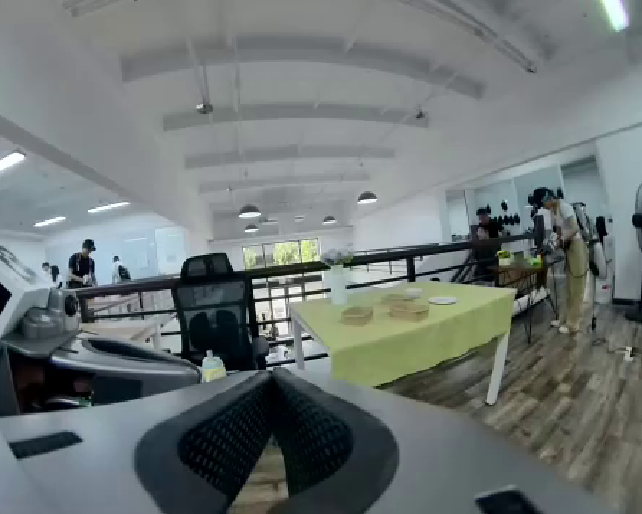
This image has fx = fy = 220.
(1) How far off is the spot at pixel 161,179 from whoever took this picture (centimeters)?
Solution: 312.2 centimeters.
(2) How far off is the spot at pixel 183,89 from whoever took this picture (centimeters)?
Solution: 222.8 centimeters.
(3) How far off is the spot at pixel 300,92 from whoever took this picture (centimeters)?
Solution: 307.8 centimeters.
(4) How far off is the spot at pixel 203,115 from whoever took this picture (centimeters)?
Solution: 300.4 centimeters.
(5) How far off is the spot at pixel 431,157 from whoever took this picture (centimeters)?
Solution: 472.9 centimeters.
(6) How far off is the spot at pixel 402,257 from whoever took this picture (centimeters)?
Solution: 189.4 centimeters.
